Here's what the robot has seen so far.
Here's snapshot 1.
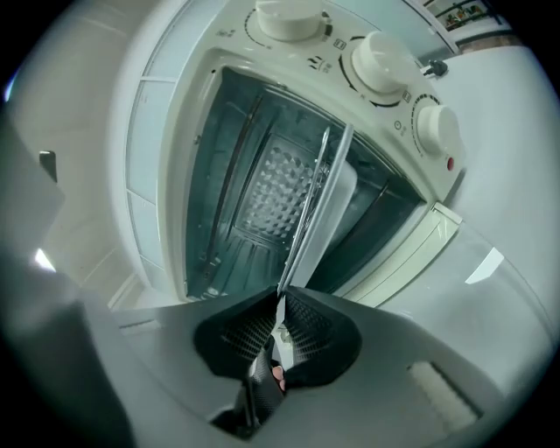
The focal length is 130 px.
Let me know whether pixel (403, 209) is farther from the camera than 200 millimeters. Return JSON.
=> {"result": false}
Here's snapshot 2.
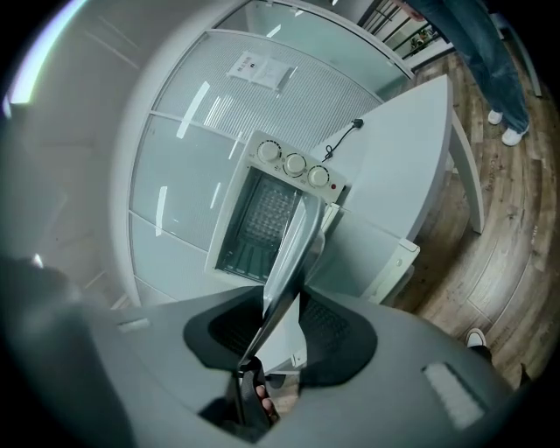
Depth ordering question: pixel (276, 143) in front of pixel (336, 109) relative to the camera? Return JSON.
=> {"result": true}
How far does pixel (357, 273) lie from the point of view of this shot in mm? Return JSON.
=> {"result_mm": 189}
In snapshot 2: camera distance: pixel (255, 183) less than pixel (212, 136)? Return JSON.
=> {"result": true}
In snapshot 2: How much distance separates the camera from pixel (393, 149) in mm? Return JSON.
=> {"result_mm": 194}
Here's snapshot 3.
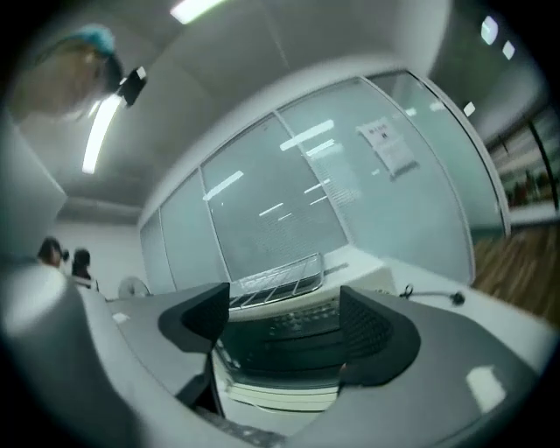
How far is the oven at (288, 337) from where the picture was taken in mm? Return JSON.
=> {"result_mm": 358}
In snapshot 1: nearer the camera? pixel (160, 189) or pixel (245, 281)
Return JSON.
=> {"result": "pixel (160, 189)"}
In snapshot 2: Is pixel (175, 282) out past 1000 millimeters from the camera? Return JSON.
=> {"result": true}
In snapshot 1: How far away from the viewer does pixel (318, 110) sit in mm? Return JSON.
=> {"result_mm": 76}
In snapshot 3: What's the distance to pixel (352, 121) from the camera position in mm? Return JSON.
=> {"result_mm": 874}
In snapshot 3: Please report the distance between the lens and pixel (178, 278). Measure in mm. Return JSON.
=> {"result_mm": 1375}
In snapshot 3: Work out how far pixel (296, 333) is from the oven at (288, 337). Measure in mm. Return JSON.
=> {"result_mm": 26}
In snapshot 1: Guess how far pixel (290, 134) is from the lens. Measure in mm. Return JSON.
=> {"result_mm": 238}
